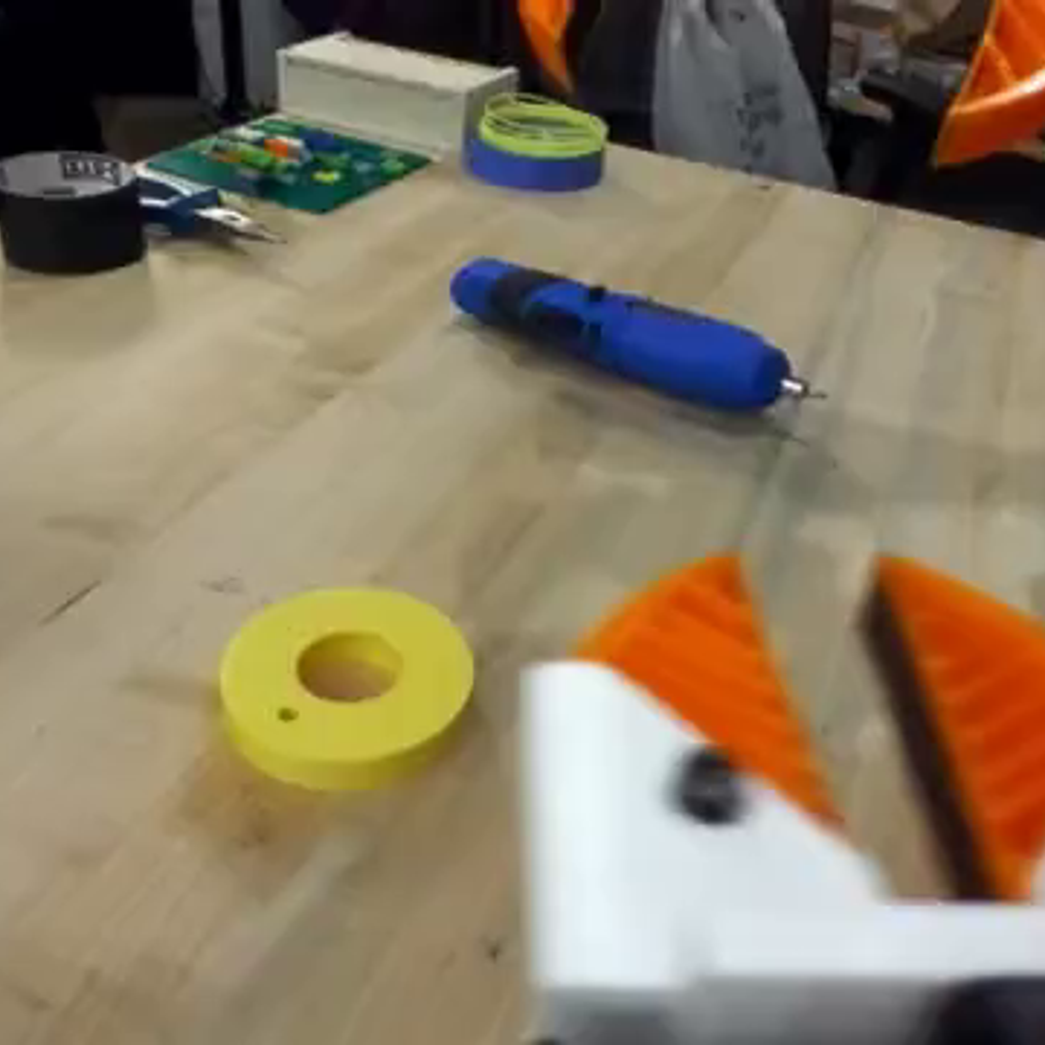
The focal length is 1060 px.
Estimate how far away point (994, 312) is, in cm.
75.8
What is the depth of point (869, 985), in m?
0.09
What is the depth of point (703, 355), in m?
0.56
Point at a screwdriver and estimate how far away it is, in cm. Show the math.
Location: (625, 332)
Edge pixels: (615, 375), (640, 298)
Size in the image = √((640 − 615)² + (375 − 298)²) = 81 px
True size ≈ 4.5 cm
Depth = focal length × true size ÷ size in the image = 1060 × 4.5 ÷ 81 = 58.9 cm
